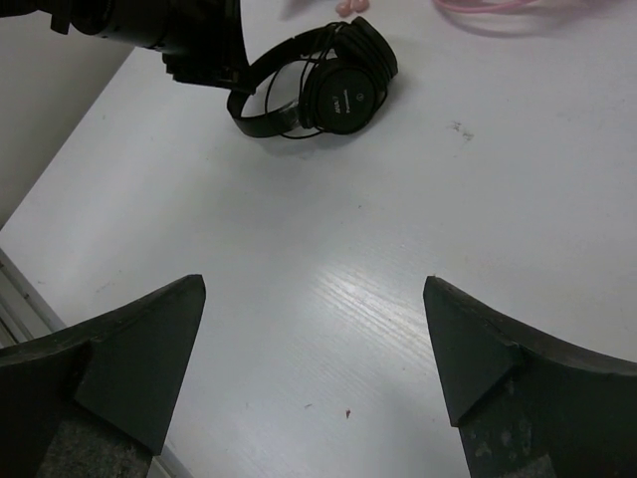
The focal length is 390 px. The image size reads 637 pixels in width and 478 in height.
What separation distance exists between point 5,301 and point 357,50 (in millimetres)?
559

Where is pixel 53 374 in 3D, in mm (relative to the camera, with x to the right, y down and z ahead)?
(-49, 25, 69)

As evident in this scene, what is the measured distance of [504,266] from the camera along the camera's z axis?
29.9 cm

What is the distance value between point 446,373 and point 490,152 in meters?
0.26

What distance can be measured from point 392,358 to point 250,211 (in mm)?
209

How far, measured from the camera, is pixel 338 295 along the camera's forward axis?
34.2 centimetres

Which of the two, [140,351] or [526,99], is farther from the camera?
[526,99]

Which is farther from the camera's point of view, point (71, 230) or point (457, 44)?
point (71, 230)

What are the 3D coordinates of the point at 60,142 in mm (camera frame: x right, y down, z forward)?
(-441, -154, 638)

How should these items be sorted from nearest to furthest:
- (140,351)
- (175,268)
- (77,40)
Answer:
(140,351), (175,268), (77,40)

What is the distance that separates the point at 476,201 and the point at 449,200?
2.2cm

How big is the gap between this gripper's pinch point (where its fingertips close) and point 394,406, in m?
0.19

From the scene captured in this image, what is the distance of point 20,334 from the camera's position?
491mm

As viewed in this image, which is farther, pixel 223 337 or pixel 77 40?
pixel 77 40

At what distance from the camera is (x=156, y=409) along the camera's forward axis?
11.1cm

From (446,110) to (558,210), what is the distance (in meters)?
0.14

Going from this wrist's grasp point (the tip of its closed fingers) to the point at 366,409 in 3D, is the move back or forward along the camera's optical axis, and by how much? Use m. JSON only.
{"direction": "forward", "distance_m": 0.150}

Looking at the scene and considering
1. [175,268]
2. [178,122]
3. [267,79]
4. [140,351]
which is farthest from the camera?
[178,122]

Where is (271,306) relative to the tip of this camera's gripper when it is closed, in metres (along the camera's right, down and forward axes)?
(-0.046, 0.046, 0.214)

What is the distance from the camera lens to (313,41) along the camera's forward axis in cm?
43.5

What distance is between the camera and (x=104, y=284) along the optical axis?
456 millimetres

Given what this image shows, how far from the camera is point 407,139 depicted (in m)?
0.37

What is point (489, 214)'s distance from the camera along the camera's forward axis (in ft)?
1.04

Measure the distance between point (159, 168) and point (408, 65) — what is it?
0.32m

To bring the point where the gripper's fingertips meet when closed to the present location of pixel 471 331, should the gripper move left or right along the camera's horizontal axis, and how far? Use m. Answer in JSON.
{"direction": "right", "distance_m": 0.044}

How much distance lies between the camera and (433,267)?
32.0cm

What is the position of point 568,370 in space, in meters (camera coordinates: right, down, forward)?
(0.039, 0.022, 0.063)
